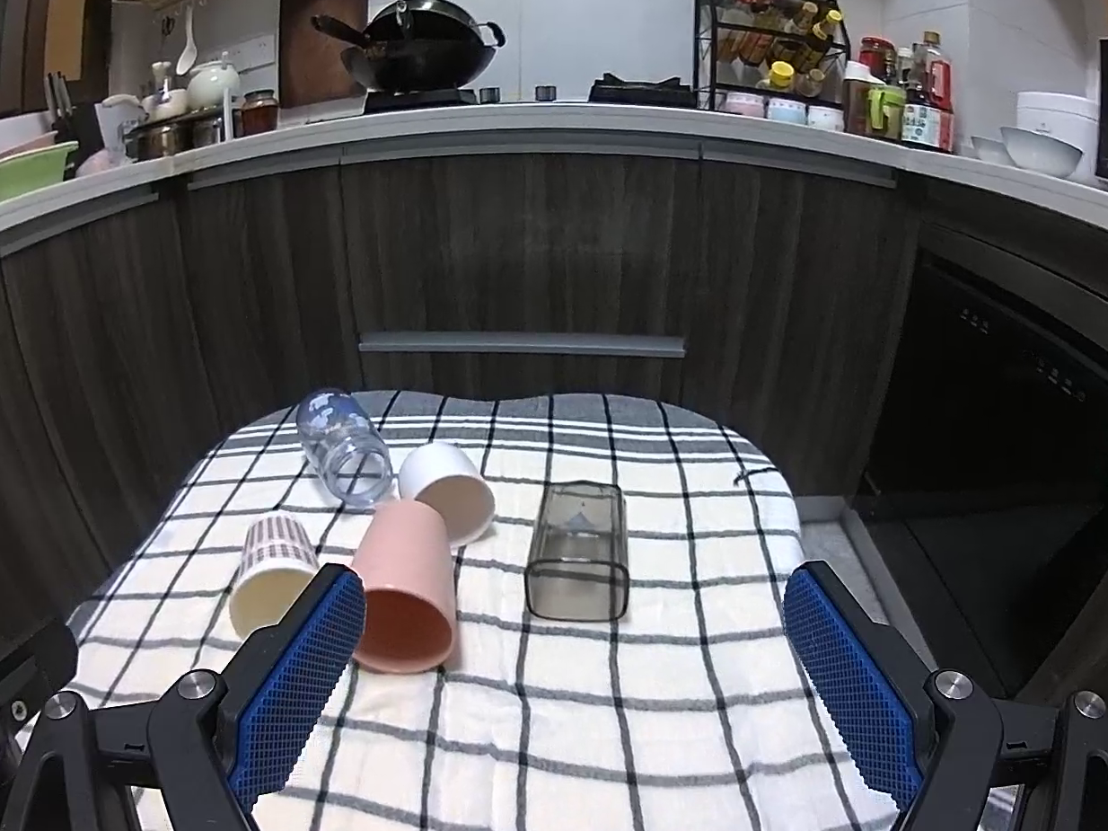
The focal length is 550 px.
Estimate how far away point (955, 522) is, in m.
0.699
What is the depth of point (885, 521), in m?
0.927
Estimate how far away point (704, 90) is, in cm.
108.7
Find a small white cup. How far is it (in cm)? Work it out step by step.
Pixel: (438, 477)
Edges: (410, 453), (487, 527)
Apparent span = √((487 − 410)² + (527 − 453)²) = 107 px
Actual span ≈ 8.3 cm
Depth = focal length × actual span ÷ apparent span = 550 × 8.3 ÷ 107 = 42.7 cm
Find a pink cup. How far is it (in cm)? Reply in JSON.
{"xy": [403, 558], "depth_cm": 31.3}
